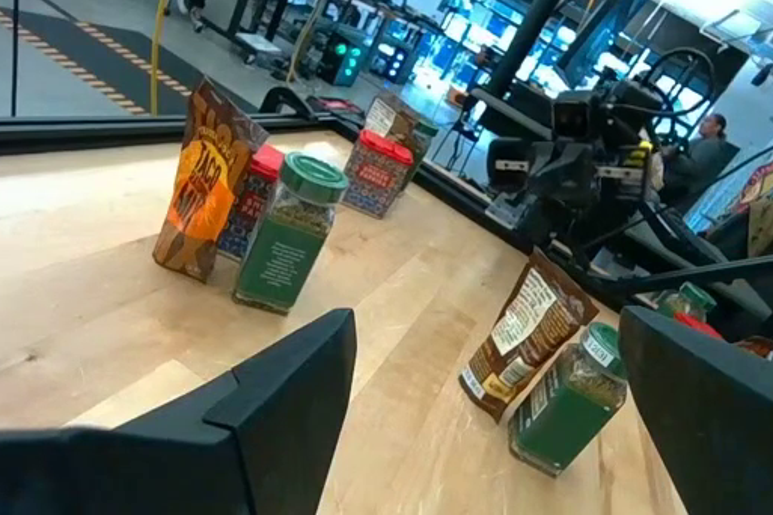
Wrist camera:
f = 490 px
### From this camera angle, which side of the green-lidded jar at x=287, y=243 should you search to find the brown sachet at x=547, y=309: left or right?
Right

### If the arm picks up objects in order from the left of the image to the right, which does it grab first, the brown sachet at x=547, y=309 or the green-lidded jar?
The green-lidded jar

